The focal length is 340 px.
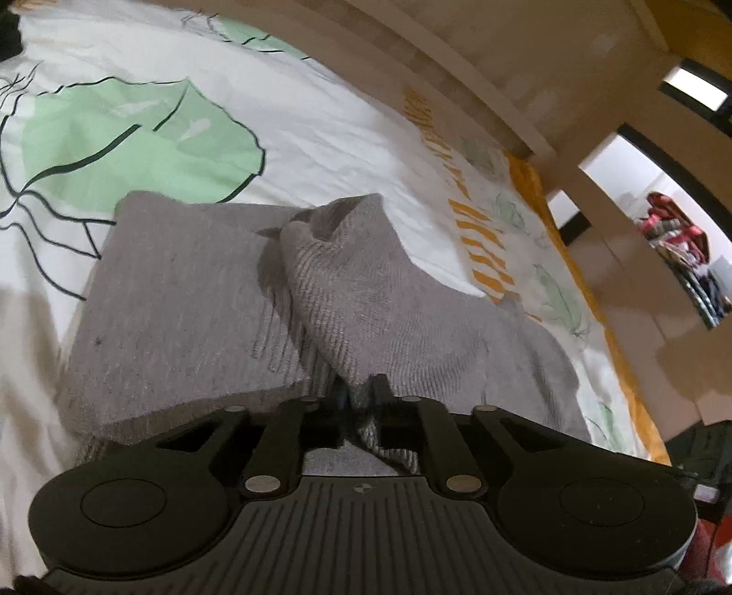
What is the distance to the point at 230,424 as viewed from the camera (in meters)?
0.081

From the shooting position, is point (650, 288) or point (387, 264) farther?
point (650, 288)

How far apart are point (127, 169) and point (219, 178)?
68 millimetres

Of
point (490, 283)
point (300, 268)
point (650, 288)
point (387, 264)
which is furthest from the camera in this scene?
point (650, 288)

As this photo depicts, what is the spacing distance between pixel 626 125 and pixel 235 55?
1.185 metres

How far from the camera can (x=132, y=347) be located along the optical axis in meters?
0.106

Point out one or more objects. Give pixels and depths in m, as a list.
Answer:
- bed [320, 128]: 0.374 m
- grey knit [192, 302]: 0.135 m

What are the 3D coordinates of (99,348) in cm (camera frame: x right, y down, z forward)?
(-9.5, 1.5, 9.6)

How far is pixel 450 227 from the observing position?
0.430 m

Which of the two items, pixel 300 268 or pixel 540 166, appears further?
pixel 540 166

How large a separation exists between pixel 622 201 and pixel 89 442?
188.1 centimetres

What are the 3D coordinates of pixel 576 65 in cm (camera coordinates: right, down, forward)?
(74.1, -83.1, 77.0)

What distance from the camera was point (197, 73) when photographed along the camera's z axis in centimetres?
28.7

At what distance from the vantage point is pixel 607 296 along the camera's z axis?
76.1 cm

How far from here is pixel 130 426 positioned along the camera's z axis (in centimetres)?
8.8

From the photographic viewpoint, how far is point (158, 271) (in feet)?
0.435

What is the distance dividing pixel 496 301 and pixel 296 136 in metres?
0.293

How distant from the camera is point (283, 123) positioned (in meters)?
0.333
